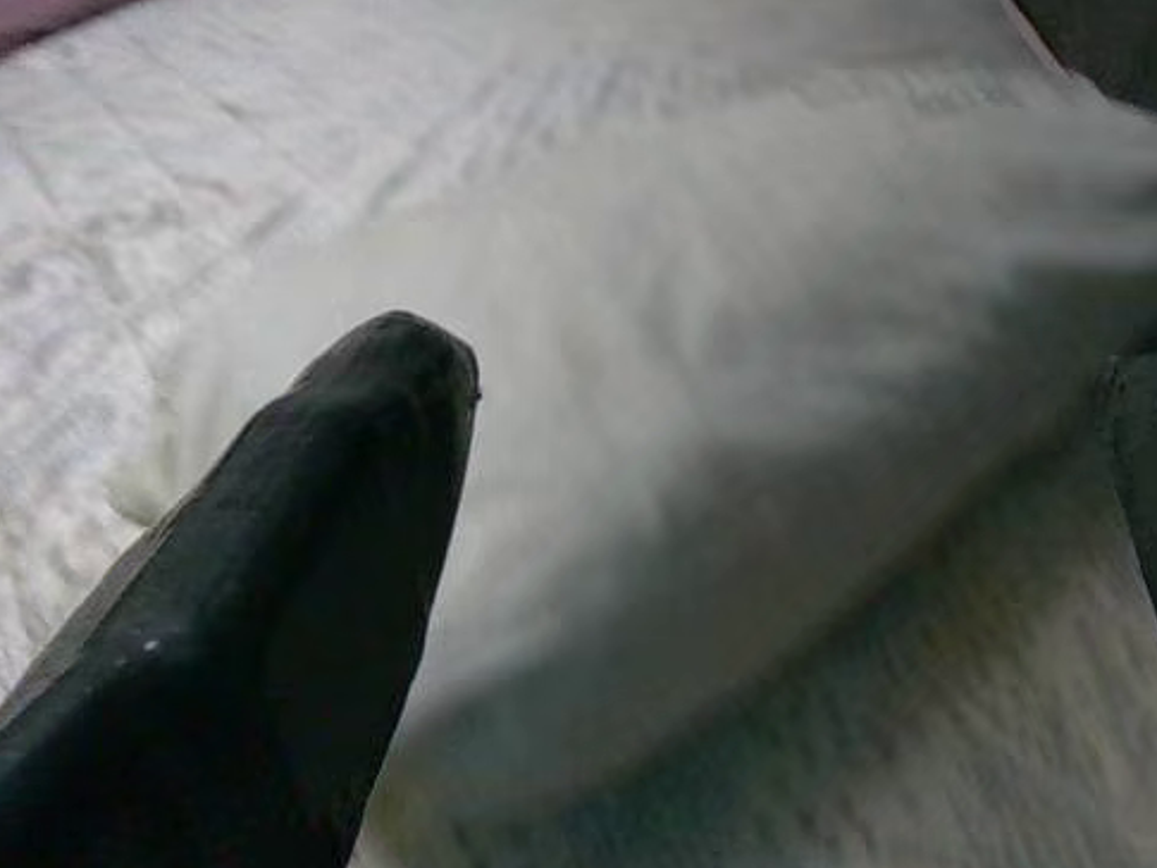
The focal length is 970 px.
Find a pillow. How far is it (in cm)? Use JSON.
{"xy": [764, 325], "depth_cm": 37.9}
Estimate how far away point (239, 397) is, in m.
0.397
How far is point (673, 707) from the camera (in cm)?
32.5
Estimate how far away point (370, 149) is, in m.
0.923
